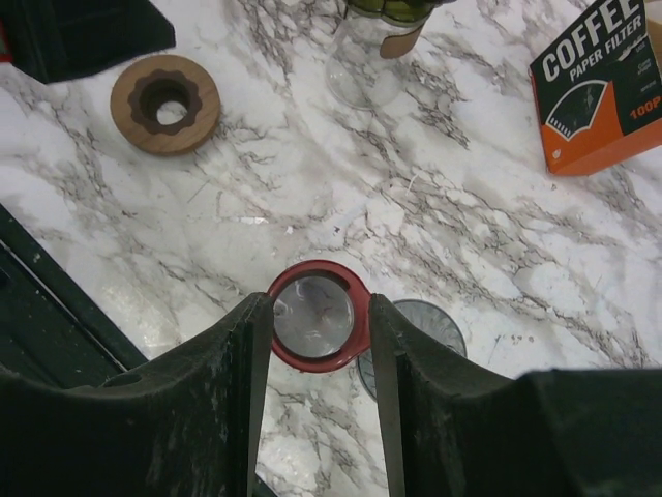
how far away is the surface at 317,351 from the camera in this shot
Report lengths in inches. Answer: 9.6 inches
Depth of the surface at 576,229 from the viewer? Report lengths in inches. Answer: 17.1 inches
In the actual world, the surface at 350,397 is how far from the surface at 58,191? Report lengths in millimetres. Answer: 338 millimetres
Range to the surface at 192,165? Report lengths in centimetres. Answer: 40.0 centimetres
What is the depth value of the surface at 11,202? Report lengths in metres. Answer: 0.376 metres
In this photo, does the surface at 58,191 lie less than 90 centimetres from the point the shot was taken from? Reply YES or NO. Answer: YES
